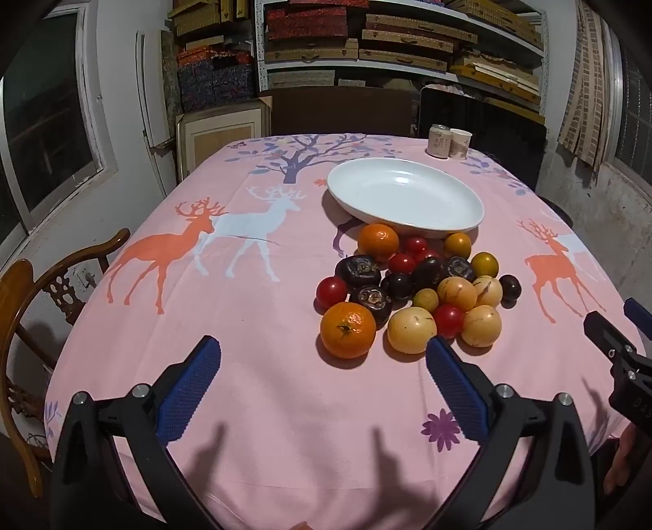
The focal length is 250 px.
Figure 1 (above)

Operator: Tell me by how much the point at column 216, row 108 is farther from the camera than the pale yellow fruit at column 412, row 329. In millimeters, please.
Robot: 1032 mm.
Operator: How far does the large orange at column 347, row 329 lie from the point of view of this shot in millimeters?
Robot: 181 mm.
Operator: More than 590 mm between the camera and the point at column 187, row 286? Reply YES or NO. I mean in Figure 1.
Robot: NO.
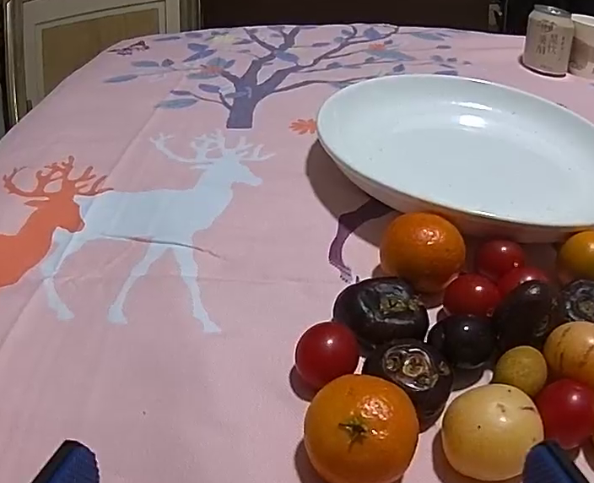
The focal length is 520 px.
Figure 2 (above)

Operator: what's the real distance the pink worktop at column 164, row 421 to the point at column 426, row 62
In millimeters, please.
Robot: 566 mm.
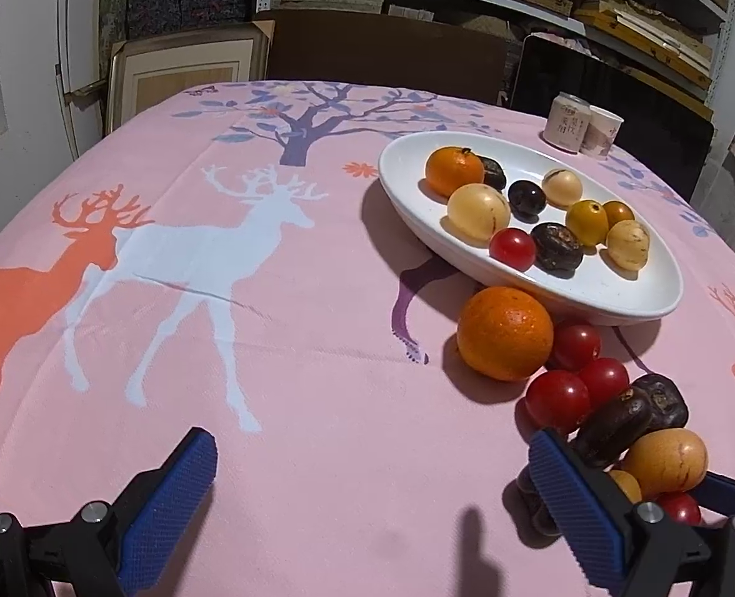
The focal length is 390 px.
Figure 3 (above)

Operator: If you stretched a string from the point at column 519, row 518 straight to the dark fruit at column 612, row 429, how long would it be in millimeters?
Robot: 53 mm.
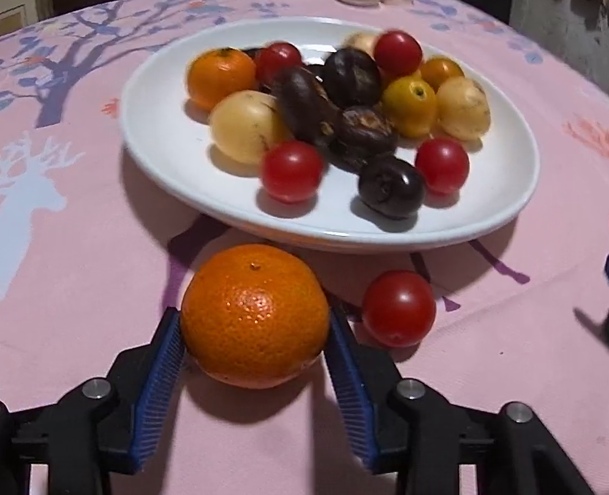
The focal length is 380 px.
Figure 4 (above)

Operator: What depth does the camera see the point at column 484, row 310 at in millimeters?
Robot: 161 mm.
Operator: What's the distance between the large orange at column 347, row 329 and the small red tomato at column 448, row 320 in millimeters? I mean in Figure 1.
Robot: 95 mm.
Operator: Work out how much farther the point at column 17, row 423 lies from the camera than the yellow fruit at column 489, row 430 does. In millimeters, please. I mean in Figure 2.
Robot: 29 mm.
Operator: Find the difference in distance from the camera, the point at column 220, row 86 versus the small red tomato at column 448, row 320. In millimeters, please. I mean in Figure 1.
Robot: 1010 mm.
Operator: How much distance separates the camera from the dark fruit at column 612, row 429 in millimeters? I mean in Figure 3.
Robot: 128 mm.
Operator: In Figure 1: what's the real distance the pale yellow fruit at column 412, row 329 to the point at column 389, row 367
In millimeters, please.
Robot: 37 mm.
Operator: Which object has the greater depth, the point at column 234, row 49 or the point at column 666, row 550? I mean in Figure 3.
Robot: The point at column 234, row 49.
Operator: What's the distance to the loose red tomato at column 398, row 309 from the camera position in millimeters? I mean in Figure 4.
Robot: 133 mm.
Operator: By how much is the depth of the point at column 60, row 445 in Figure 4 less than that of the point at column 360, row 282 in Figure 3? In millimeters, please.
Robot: 165 mm.
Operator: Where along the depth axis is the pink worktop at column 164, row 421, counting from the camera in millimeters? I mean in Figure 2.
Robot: 217 mm.
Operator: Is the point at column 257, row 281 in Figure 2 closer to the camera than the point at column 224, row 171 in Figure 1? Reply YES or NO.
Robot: YES.
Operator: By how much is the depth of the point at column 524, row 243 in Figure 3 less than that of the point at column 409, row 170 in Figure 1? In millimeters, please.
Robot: 238 mm.
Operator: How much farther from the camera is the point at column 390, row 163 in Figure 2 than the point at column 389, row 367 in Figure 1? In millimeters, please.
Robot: 198 mm.
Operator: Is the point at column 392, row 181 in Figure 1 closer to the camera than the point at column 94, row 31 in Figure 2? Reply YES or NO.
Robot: YES.
